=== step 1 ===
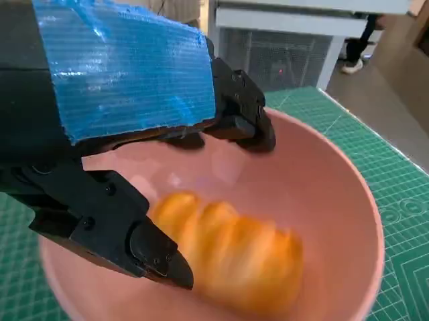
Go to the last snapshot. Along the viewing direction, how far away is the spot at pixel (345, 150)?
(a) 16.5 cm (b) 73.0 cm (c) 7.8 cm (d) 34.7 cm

(d) 34.7 cm

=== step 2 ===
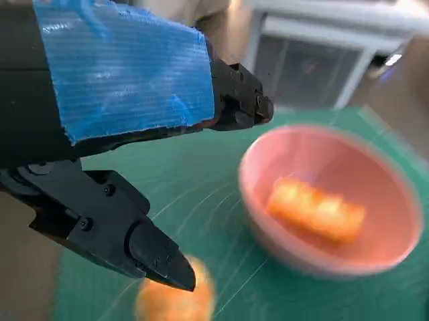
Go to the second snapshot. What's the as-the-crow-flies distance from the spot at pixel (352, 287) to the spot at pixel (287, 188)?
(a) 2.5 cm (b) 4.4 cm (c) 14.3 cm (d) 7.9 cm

(c) 14.3 cm

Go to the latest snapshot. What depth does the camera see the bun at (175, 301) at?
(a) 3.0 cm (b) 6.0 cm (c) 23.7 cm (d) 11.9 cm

(c) 23.7 cm

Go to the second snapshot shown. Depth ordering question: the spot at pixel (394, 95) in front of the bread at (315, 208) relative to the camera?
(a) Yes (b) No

(b) No

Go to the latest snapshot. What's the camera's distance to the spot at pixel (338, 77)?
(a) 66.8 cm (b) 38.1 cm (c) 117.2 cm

(c) 117.2 cm

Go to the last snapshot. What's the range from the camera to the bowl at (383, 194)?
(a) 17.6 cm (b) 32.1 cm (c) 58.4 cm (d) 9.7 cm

(b) 32.1 cm

